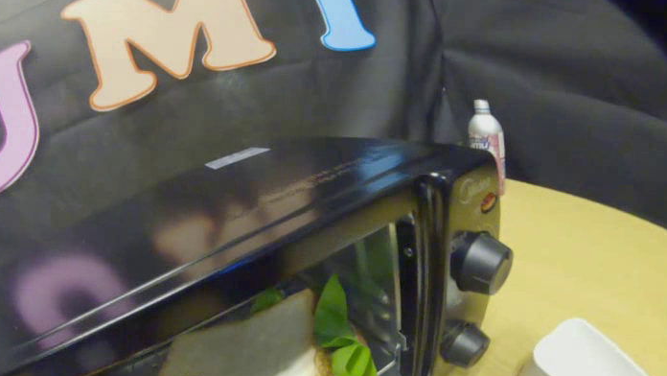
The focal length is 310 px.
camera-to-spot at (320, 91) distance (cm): 62.9
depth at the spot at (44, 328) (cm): 5.2
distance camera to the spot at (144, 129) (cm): 45.7
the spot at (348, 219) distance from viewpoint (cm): 9.3
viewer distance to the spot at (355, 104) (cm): 67.9
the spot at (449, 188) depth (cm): 11.1
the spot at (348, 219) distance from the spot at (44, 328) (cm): 10.1
